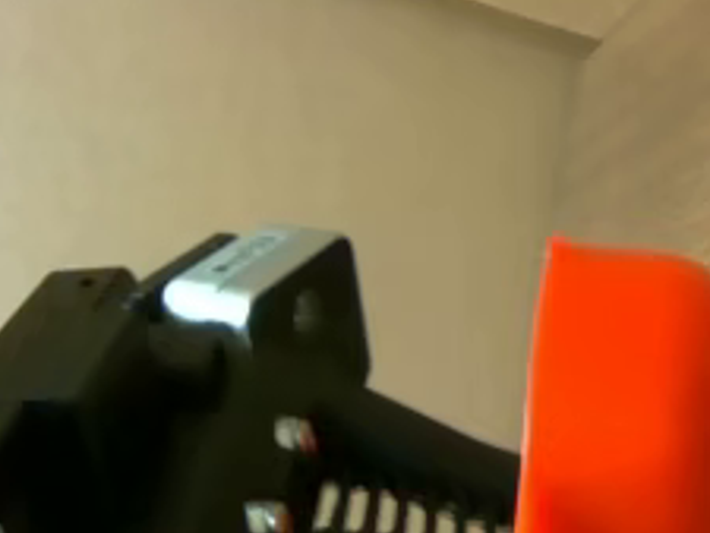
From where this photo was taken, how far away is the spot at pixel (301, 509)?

About 156 millimeters

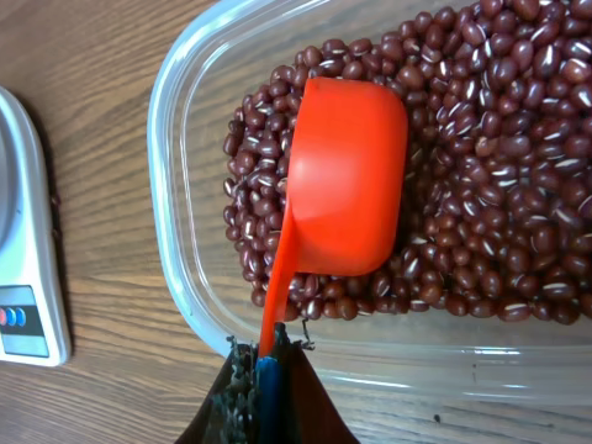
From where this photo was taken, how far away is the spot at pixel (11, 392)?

About 335 millimeters

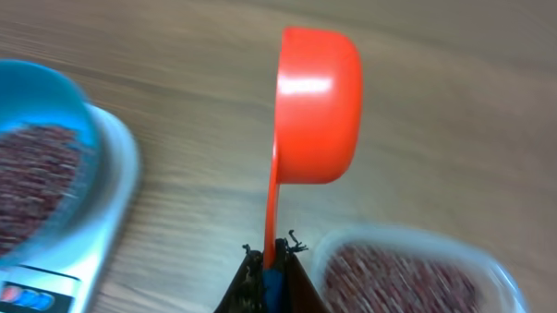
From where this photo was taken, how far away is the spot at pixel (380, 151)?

About 333 millimeters

